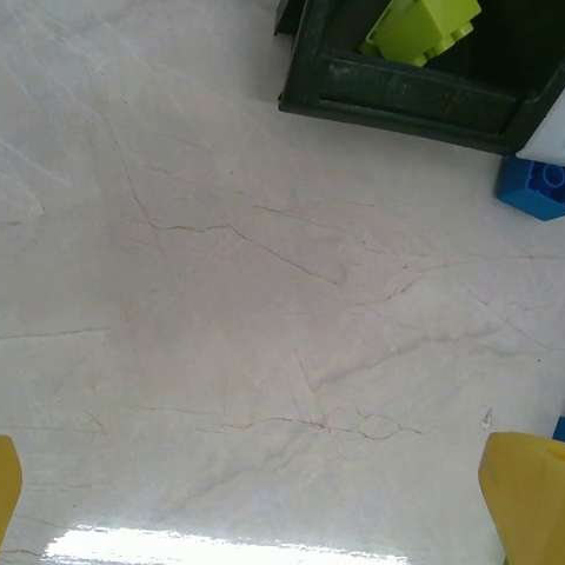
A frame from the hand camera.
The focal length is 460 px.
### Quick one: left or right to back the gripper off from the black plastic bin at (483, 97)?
left

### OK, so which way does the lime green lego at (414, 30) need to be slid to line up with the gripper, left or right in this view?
left

